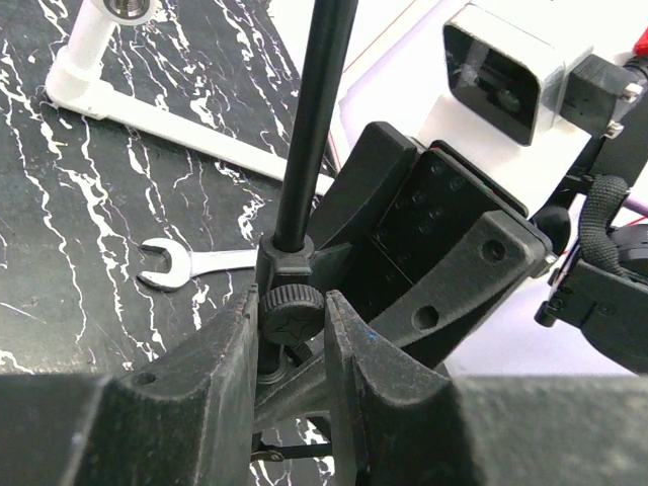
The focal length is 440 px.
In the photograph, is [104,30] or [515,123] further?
[104,30]

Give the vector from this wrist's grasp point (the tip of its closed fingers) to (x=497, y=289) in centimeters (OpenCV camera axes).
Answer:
(7.0, -0.3, 0.2)

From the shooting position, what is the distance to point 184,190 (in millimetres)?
423

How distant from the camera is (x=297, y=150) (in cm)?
12.2

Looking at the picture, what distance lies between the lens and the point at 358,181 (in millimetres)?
182

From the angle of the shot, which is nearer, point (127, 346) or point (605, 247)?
point (605, 247)

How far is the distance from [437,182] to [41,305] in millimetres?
271

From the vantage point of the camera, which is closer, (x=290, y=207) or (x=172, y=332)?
(x=290, y=207)

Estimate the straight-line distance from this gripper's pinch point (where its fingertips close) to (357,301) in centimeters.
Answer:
5.6

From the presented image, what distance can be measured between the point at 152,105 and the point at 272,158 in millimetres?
147

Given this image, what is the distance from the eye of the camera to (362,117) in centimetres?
69.2

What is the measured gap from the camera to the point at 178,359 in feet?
0.276

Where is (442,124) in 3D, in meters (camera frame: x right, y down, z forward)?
(0.049, -0.049, 0.184)

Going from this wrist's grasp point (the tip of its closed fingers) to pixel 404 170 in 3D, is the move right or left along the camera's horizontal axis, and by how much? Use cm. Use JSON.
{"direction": "right", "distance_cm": 4.3}

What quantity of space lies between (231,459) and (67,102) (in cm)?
37.2

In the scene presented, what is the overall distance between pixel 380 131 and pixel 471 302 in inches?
2.96

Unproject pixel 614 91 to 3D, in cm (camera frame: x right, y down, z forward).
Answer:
(8.3, -4.4, 13.0)

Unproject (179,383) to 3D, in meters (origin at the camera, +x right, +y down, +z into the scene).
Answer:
(-0.024, 0.023, 0.070)

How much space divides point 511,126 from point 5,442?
0.171m

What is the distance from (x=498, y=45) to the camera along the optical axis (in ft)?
0.451

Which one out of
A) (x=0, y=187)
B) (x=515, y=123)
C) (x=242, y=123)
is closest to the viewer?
(x=515, y=123)

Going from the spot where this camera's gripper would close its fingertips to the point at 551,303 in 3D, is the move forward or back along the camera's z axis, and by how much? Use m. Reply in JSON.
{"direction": "forward", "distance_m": 0.077}

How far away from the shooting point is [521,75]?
0.137 metres

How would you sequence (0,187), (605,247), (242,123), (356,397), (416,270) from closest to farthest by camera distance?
(356,397)
(416,270)
(605,247)
(0,187)
(242,123)

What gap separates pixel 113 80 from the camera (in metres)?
0.425

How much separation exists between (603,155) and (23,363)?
0.348m

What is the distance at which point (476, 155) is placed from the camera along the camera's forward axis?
177mm
